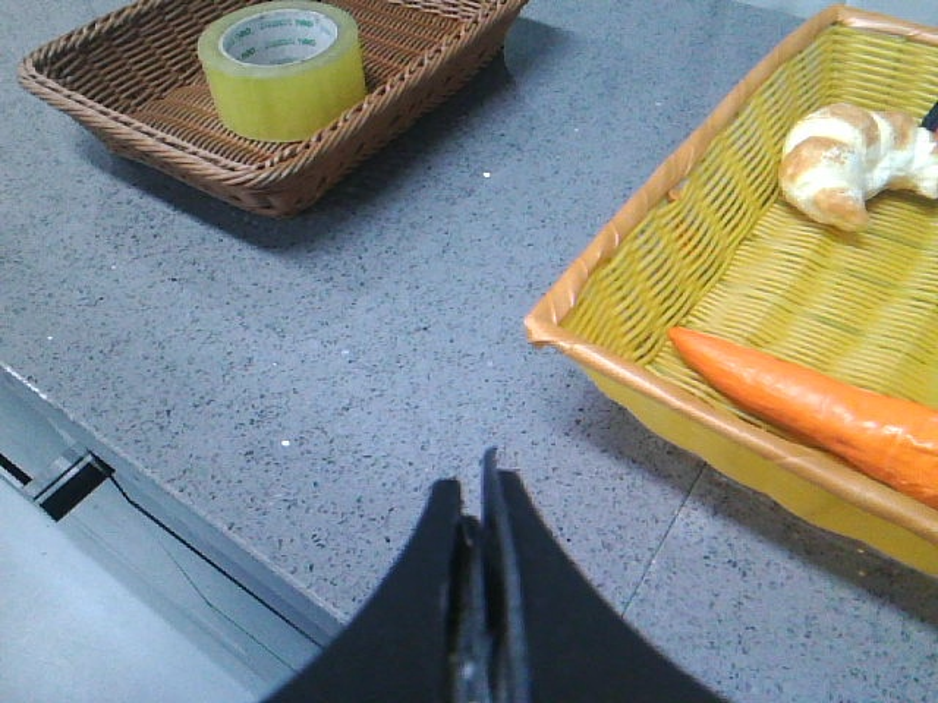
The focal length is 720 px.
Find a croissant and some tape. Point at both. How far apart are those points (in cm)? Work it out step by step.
Croissant: at (850, 157), depth ≈ 41.7 cm
Tape: at (282, 69), depth ≈ 47.5 cm
Gap across the image ≈ 34.8 cm
Depth gap = 47.5 − 41.7 = 5.8 cm
Straight-line distance = √(gap across the image² + depth gap²) = √(34.8² + 5.8²) = 35.3 cm
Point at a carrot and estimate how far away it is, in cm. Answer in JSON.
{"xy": [821, 412], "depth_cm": 31.1}
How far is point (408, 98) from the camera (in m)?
0.476
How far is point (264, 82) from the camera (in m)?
0.472
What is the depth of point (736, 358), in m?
0.335
